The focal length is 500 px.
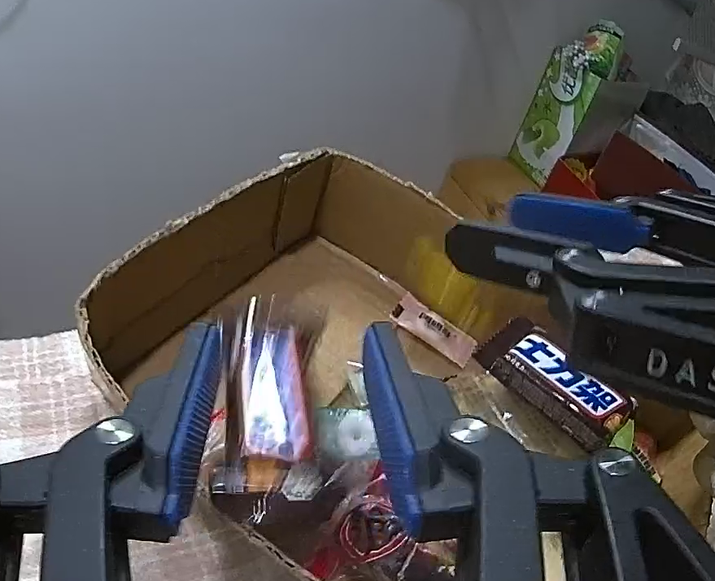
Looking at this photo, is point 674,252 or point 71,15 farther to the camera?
point 71,15

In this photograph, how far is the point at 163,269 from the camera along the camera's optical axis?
7.70 inches

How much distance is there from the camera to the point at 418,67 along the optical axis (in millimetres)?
661

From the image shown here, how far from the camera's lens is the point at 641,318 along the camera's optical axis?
0.10 metres

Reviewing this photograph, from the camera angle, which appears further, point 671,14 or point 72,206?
point 671,14

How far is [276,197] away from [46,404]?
0.488 feet

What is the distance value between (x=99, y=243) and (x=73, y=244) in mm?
39

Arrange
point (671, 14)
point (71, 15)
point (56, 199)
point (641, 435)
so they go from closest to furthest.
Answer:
point (641, 435) → point (71, 15) → point (56, 199) → point (671, 14)

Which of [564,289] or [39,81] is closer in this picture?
[564,289]

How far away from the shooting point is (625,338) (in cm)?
9.7

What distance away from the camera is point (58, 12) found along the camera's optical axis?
388 mm

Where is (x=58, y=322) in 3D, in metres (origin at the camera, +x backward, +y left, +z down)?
(-0.731, 0.495, 0.070)

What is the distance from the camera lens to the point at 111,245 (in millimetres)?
660

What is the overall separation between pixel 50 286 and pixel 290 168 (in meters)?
0.61

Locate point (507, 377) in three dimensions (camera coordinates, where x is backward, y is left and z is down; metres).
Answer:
(-0.206, -0.064, 0.038)

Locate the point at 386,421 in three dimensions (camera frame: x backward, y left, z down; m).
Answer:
(-0.091, -0.006, 0.025)

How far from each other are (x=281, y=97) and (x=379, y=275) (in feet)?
1.35

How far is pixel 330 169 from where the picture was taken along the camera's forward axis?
0.26 m

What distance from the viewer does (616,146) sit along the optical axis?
69.9 centimetres

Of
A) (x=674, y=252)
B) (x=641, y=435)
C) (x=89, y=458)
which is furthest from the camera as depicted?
(x=641, y=435)

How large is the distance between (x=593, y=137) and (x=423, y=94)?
0.34 metres

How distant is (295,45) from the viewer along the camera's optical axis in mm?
553

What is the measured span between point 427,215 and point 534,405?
0.358ft
